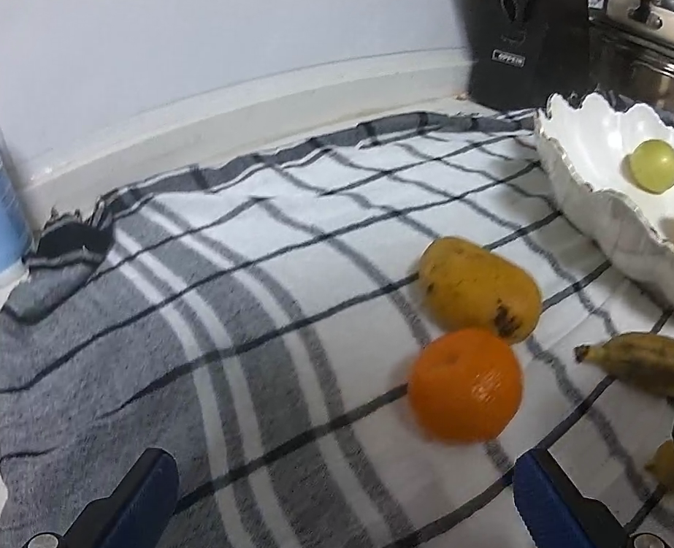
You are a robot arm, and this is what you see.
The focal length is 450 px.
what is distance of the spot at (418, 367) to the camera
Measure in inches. about 6.8 inches
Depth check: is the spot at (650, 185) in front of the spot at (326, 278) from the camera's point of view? nope
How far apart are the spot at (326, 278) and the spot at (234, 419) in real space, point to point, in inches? about 4.0 inches
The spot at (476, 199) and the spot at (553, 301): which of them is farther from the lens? the spot at (476, 199)
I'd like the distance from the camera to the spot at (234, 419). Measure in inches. about 7.4 inches
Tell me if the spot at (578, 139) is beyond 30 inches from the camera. nope
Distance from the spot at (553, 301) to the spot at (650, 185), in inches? about 8.0 inches
